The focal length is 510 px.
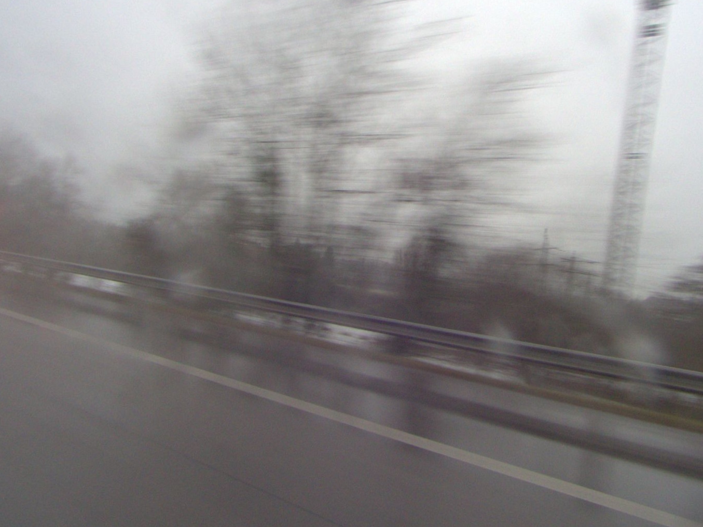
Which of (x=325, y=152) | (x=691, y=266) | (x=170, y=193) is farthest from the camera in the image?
(x=691, y=266)

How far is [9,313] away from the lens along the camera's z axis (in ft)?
33.0

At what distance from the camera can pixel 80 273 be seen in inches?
665

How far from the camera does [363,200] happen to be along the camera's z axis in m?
17.9

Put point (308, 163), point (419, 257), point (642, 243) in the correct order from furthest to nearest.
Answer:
point (308, 163)
point (419, 257)
point (642, 243)

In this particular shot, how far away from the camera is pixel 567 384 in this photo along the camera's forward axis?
1111cm

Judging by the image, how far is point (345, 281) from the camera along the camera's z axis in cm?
1645

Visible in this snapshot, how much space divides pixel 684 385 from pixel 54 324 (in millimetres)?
10289

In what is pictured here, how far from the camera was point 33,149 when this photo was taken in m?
34.5

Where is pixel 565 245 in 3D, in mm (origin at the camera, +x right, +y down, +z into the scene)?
(5334, -447, 12403)

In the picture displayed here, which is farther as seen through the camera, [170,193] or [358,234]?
[170,193]

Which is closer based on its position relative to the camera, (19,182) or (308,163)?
(308,163)

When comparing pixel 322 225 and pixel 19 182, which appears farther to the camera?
pixel 19 182

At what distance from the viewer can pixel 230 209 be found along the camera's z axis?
1863 centimetres

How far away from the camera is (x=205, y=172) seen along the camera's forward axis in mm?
19849

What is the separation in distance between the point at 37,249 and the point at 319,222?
20.8 meters

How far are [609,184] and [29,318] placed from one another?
12132 mm

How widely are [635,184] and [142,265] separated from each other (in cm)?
1731

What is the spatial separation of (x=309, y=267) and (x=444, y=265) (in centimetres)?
500

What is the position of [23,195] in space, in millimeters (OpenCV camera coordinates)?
(-20857, -4168, 34474)

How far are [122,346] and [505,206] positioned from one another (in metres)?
11.7

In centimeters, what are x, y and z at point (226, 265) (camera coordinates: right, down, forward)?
(-438, 9, 1858)

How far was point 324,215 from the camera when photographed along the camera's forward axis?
16.4 m
